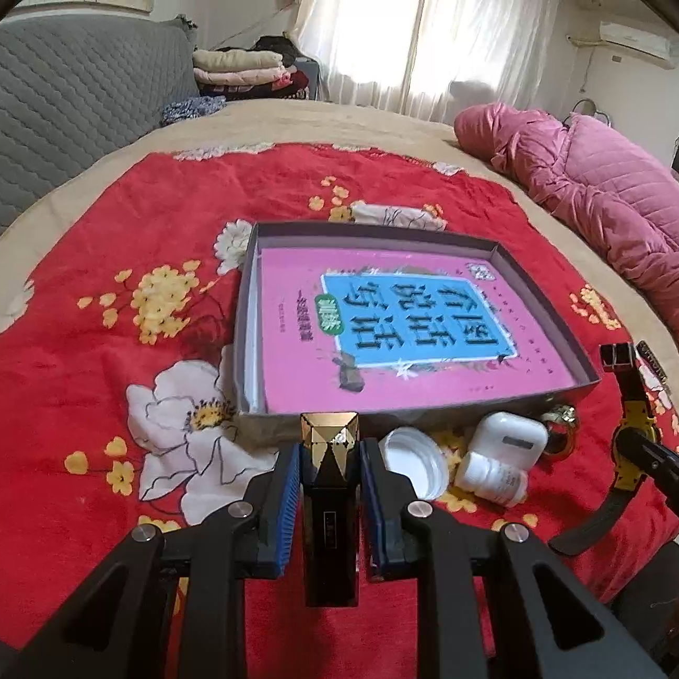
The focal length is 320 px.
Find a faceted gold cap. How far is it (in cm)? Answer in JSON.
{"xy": [333, 432], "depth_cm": 11.5}
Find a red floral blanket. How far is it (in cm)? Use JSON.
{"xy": [92, 416], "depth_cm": 17.4}
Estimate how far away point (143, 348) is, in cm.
22.6
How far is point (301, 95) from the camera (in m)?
1.36
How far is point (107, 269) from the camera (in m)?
0.26
